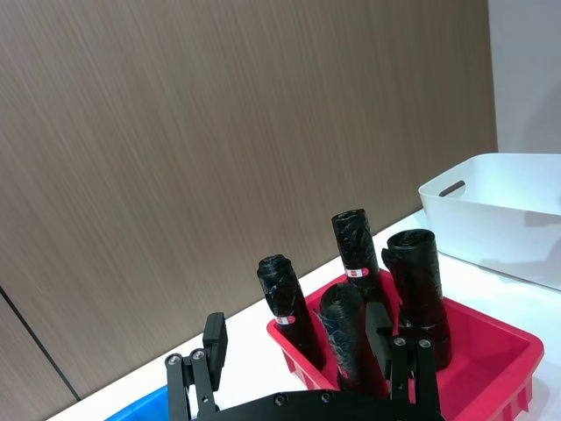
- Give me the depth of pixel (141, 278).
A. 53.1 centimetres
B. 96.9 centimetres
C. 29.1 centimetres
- A. 53.1 centimetres
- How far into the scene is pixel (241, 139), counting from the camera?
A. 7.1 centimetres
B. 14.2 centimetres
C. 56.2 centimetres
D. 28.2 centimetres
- C. 56.2 centimetres
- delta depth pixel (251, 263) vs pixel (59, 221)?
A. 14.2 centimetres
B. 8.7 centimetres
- A. 14.2 centimetres
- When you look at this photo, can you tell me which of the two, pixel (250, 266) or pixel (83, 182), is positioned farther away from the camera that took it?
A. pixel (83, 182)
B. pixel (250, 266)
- B. pixel (250, 266)
